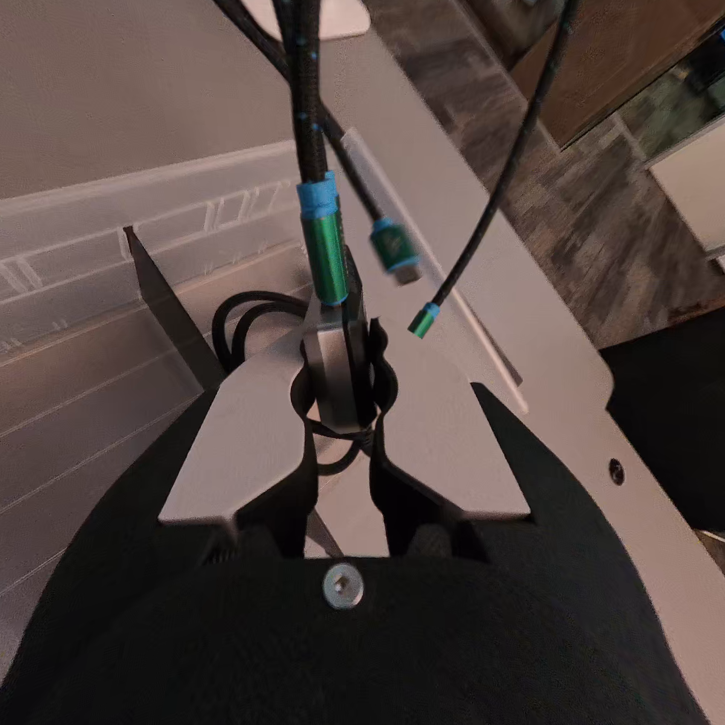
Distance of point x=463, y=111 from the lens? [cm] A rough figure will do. 178
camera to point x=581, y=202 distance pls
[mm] 2192
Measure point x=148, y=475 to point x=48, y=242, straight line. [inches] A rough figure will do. 5
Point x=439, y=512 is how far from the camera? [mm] 67
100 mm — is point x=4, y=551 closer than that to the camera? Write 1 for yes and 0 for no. 0
